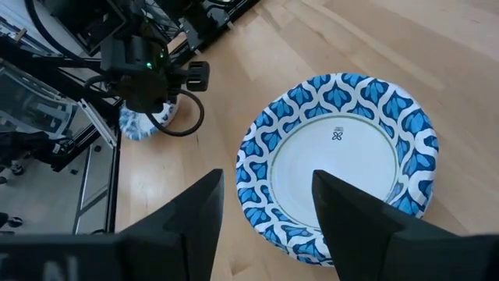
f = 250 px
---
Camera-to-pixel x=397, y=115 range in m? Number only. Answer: 0.23
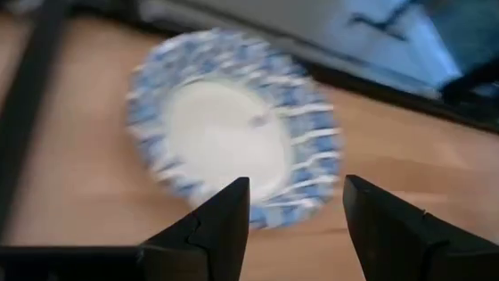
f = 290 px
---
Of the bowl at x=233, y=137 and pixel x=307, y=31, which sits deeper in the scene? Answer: pixel x=307, y=31
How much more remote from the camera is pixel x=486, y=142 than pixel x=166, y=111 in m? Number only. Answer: 0.31
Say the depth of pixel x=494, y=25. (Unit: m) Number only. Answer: 2.63
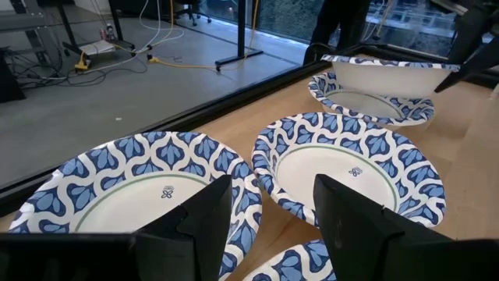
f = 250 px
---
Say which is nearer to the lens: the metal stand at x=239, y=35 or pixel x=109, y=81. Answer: pixel x=109, y=81
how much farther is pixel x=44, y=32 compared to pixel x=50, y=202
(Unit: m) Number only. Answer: 2.21
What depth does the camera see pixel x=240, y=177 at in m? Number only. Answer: 0.24
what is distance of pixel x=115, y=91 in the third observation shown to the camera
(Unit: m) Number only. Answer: 2.22
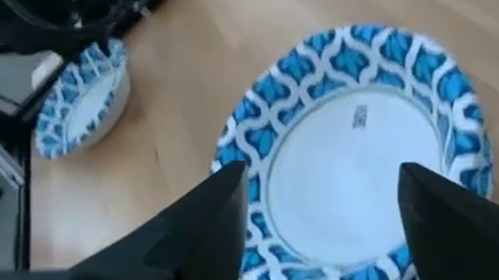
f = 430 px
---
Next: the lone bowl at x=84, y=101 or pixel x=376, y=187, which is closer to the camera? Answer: pixel x=376, y=187
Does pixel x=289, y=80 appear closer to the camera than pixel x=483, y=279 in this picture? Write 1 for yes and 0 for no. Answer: 0
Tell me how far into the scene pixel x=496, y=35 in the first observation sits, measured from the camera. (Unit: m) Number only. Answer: 0.28
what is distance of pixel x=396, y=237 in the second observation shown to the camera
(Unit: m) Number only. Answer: 0.07
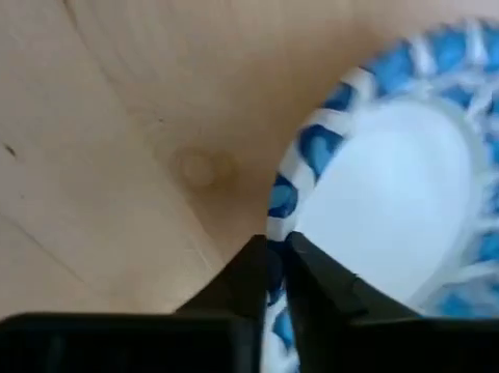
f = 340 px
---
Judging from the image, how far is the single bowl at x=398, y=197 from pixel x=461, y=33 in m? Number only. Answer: 0.07
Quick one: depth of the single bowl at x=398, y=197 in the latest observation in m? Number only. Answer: 0.15
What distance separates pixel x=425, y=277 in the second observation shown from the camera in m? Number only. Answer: 0.05
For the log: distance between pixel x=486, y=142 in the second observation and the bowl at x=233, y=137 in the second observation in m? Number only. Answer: 0.57
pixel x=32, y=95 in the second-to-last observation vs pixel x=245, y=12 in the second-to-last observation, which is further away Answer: pixel x=32, y=95 in the second-to-last observation
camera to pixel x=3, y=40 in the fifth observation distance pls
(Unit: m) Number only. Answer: 0.08
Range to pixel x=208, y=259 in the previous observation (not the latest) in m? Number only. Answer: 0.07
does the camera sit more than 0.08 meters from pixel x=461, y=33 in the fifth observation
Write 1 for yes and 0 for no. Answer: 1
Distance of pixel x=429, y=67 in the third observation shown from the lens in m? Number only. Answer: 0.29
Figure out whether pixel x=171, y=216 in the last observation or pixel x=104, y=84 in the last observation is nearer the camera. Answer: pixel x=104, y=84 in the last observation
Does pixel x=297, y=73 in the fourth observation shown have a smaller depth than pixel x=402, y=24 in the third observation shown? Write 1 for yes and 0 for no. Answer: 1
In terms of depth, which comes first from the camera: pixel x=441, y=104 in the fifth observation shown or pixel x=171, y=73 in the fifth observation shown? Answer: pixel x=171, y=73 in the fifth observation shown
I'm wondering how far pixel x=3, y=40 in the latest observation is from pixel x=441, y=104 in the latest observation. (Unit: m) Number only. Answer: 0.14
